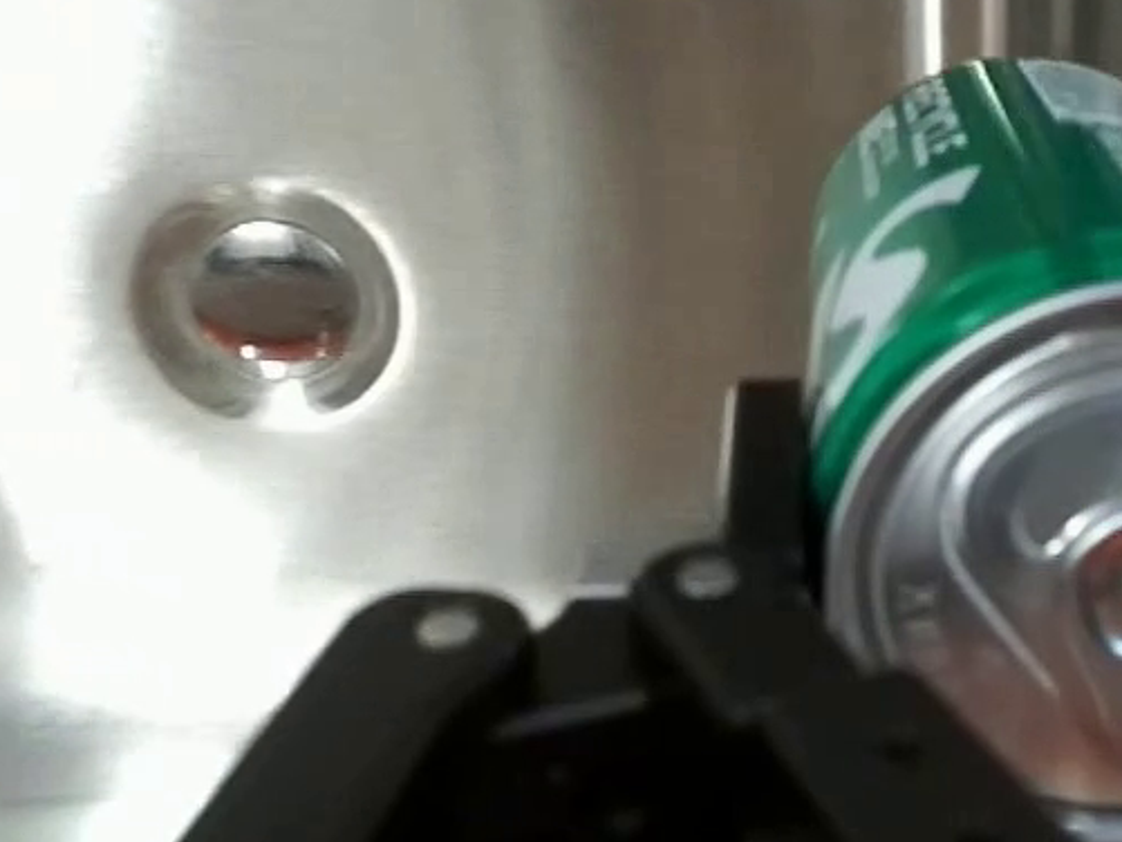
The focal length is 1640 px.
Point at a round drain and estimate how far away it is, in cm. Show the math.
Position in the image: (260, 265)
Endpoints: (133, 302), (395, 294)
Size in pixels = √((395 − 133)² + (302 − 294)²) = 262 px
Actual size ≈ 6.5 cm
Depth = focal length × actual size ÷ size in pixels = 1640 × 6.5 ÷ 262 = 40.7 cm
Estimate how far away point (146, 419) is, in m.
0.419
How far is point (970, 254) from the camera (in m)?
0.143
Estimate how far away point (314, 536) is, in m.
0.430
